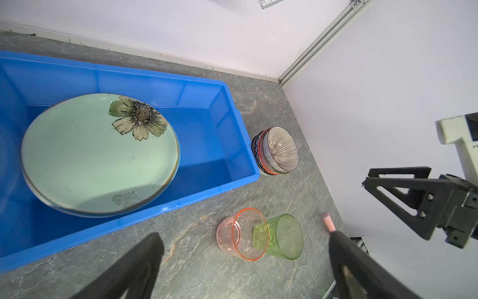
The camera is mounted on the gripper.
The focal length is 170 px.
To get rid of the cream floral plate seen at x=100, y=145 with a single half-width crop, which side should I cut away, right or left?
Left.
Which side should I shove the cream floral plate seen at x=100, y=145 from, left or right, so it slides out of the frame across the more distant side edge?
Left.
